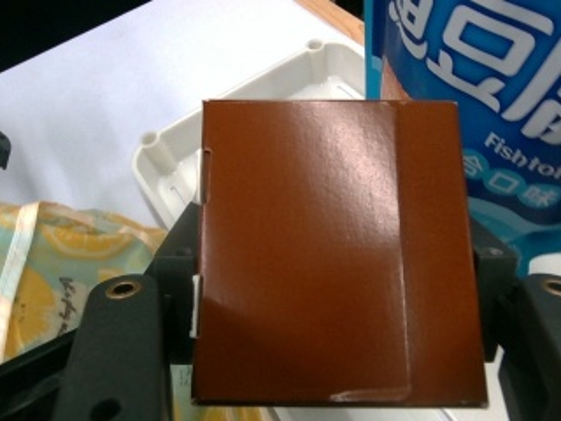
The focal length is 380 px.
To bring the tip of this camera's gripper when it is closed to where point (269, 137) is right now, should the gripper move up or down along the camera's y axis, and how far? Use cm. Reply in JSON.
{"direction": "up", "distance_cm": 2.3}

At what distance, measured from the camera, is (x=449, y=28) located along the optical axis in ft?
0.480

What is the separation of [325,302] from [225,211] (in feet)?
0.093

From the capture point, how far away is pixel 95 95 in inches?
15.89

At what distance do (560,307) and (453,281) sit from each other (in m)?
0.018

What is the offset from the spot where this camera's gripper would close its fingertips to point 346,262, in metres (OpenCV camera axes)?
(0.000, 0.004, -0.034)

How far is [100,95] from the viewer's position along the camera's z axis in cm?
40.2

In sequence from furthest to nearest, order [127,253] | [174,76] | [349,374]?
[174,76] → [127,253] → [349,374]

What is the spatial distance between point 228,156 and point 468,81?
11.6 cm

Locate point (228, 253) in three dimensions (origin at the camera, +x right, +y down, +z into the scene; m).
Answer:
(-0.011, 0.009, 0.080)

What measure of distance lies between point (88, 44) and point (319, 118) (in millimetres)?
470

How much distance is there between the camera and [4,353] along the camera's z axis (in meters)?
0.158

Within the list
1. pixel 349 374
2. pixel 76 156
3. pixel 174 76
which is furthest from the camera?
pixel 174 76

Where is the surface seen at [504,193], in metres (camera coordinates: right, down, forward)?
(0.098, -0.007, 0.163)

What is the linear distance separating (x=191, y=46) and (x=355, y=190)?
0.399 metres

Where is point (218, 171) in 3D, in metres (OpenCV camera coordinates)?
(-0.014, -0.009, 0.084)

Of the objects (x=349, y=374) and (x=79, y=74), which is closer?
(x=349, y=374)

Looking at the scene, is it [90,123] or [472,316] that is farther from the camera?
[90,123]

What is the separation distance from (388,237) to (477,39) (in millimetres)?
107

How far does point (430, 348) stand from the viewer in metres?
0.073

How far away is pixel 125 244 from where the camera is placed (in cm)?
22.0

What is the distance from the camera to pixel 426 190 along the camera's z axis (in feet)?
0.268

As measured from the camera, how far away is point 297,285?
7.7 cm

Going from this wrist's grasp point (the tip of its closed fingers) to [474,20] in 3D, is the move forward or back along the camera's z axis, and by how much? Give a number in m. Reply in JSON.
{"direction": "forward", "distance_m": 0.026}

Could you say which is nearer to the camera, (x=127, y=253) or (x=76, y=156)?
(x=127, y=253)

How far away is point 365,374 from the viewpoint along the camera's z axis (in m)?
0.072

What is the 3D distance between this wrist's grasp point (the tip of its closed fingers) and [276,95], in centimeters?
25.3
